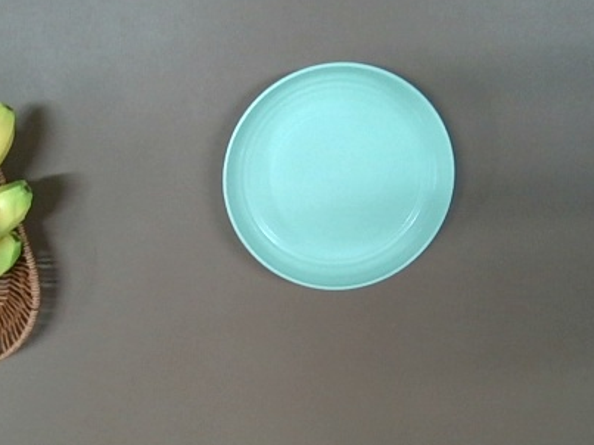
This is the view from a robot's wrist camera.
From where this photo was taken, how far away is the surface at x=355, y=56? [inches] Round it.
20 inches
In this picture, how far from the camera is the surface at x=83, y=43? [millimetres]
488 millimetres
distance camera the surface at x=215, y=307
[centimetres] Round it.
56 centimetres
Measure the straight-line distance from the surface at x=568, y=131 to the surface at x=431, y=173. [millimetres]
126 millimetres
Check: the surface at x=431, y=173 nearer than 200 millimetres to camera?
no
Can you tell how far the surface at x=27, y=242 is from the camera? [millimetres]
504 millimetres
